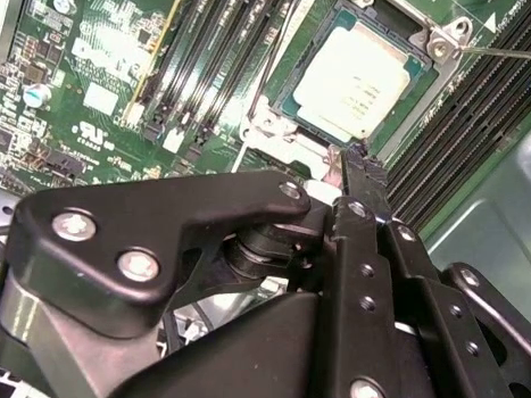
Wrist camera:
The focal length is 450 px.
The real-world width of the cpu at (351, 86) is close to 0.04m.
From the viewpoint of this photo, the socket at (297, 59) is 0.20m away.
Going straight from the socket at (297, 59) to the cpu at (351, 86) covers 0.03m.
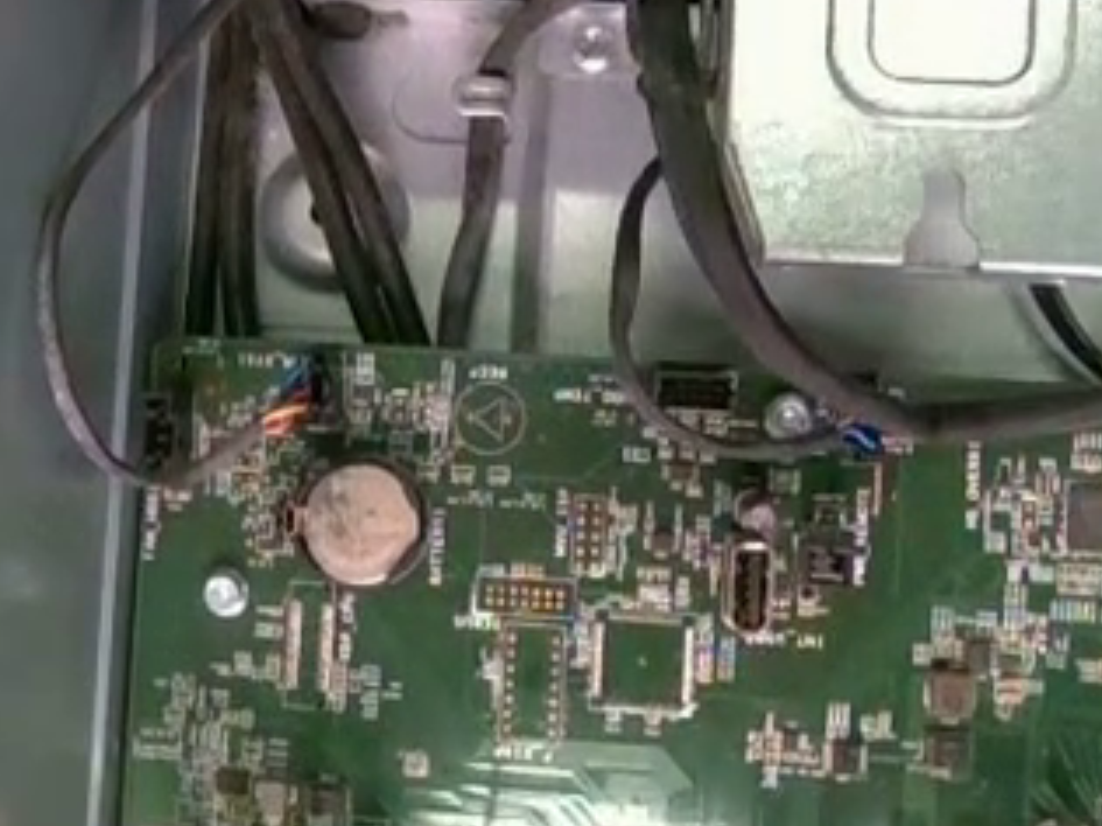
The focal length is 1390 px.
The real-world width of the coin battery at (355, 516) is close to 0.02m.
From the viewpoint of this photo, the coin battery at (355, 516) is 0.23m away.
